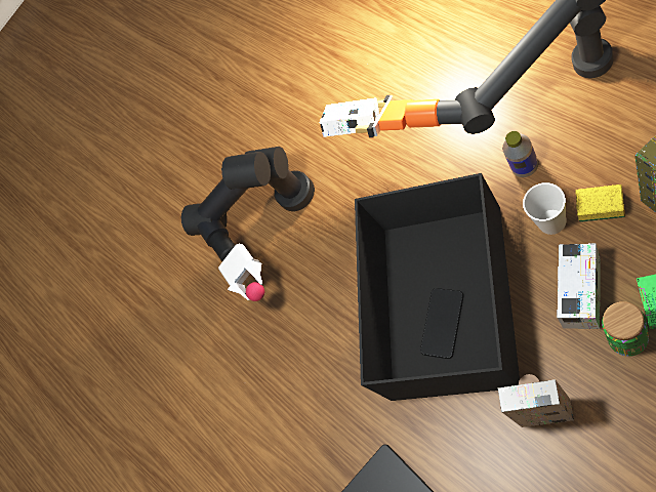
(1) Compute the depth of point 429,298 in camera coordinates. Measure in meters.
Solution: 1.57 m.
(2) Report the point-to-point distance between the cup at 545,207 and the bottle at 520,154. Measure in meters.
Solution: 0.12 m.
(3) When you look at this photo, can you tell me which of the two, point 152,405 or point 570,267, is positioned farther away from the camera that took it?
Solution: Point 152,405.
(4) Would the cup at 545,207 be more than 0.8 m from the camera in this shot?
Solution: Yes.
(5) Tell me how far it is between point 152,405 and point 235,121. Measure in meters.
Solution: 0.74 m.
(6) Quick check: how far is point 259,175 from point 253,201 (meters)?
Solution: 0.30 m.
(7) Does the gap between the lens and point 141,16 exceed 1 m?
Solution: Yes.
